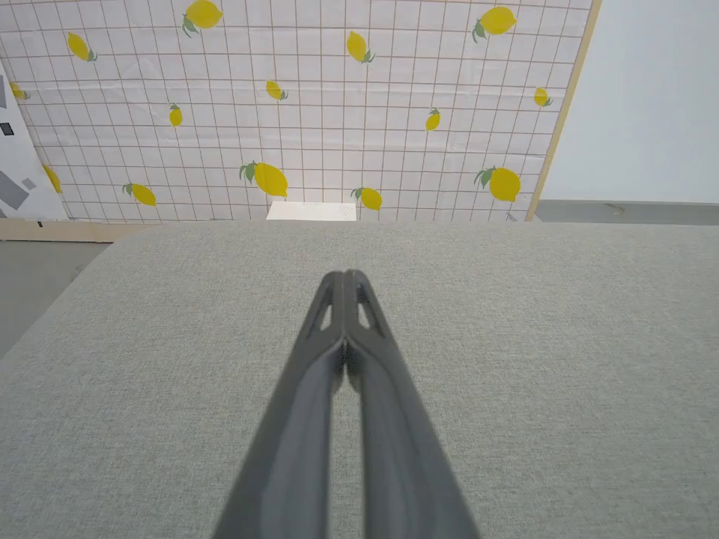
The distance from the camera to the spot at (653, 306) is 0.327 m.
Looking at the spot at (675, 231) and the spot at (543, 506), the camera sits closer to the spot at (543, 506).
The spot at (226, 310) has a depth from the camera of 0.315 m.
